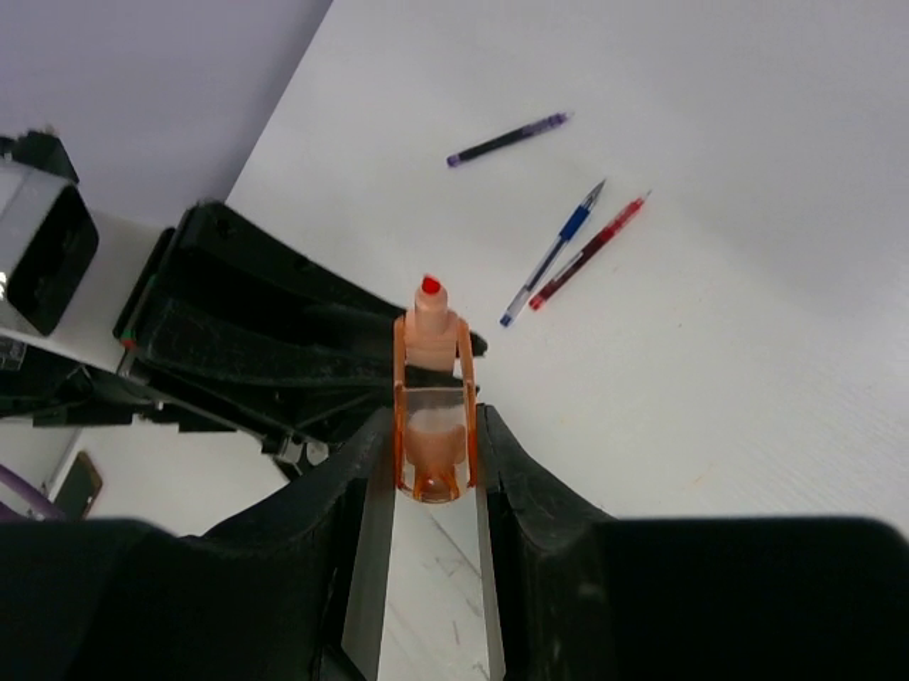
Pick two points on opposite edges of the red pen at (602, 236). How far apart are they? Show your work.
Actual size ~ 12.2 cm
Opposite edges: (531, 307), (648, 192)
Apparent size = sqrt((648 - 531)**2 + (307 - 192)**2) = 164 px
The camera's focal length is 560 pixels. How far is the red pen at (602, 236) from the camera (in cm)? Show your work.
Distance from the camera = focal length * actual size / apparent size = 560 * 12.2 / 164 = 41.7 cm
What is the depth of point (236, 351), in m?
0.202
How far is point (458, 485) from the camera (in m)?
0.144
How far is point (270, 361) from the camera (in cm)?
20.6
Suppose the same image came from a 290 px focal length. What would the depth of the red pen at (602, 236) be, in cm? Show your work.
Distance from the camera = focal length * actual size / apparent size = 290 * 12.2 / 164 = 21.6 cm
